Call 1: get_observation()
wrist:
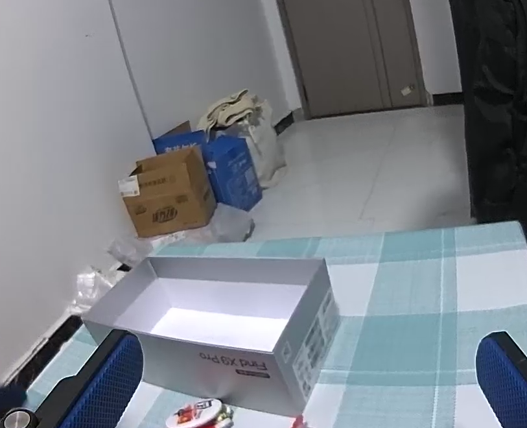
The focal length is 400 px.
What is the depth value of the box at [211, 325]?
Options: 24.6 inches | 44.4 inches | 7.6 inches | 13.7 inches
13.7 inches
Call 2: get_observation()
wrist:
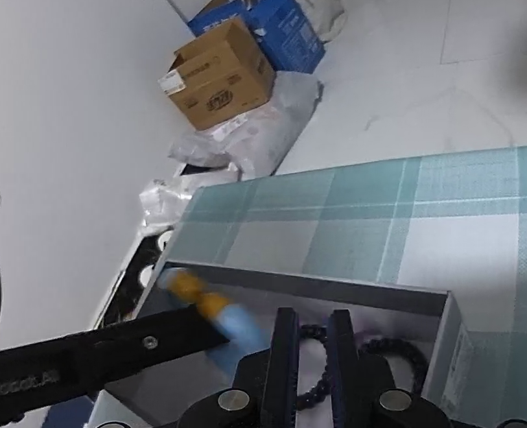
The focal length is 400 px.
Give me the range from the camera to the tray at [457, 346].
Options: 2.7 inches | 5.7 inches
5.7 inches
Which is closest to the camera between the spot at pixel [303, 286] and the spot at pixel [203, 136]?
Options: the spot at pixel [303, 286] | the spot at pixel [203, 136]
the spot at pixel [303, 286]
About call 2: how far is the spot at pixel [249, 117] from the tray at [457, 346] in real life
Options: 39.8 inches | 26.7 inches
39.8 inches
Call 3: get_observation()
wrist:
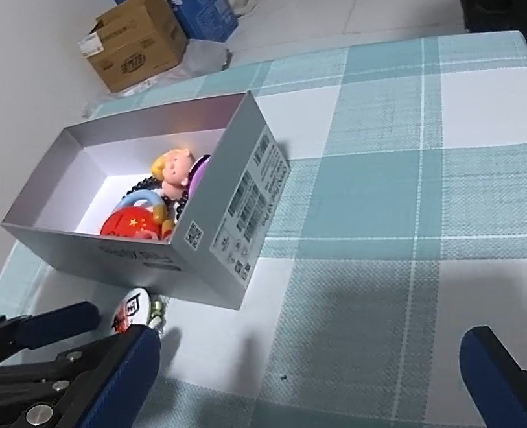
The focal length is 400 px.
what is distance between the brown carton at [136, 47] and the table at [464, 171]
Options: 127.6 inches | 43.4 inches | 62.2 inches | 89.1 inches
43.4 inches
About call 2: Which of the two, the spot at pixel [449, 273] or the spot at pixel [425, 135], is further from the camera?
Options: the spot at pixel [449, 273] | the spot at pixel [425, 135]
the spot at pixel [425, 135]
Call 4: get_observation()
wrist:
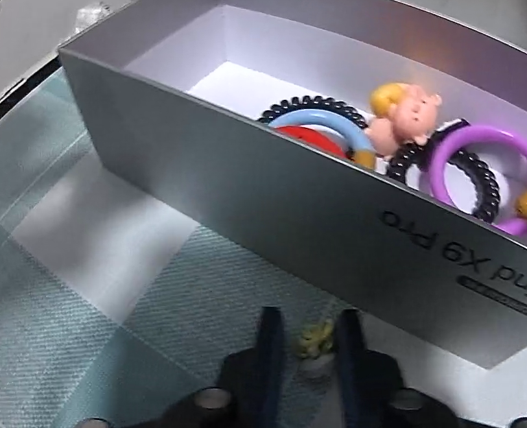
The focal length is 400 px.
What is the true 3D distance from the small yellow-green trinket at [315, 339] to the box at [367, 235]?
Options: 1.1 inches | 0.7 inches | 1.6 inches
1.6 inches
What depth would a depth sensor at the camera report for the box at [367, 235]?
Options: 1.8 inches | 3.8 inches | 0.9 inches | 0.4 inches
3.8 inches
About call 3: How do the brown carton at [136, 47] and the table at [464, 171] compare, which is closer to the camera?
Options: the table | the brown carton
the table
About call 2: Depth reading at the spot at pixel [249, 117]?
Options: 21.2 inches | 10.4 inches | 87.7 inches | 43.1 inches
43.1 inches
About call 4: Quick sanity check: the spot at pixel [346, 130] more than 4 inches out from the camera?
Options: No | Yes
Yes
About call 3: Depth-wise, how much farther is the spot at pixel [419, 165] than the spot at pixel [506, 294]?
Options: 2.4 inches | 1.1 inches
2.4 inches
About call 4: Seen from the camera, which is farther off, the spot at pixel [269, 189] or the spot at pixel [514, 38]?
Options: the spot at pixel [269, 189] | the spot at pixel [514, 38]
the spot at pixel [514, 38]
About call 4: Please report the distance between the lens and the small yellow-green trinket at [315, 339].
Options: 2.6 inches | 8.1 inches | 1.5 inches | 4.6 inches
4.6 inches
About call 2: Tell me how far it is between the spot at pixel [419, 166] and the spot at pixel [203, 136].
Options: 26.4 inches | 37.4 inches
37.4 inches
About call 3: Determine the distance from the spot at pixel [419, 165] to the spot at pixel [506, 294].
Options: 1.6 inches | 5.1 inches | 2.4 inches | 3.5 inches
3.5 inches
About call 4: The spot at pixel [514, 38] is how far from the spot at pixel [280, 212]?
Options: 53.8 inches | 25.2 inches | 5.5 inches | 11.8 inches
53.8 inches
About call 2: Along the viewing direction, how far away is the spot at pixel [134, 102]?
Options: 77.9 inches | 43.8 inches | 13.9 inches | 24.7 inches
43.8 inches
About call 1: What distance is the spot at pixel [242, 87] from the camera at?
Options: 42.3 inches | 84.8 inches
84.8 inches
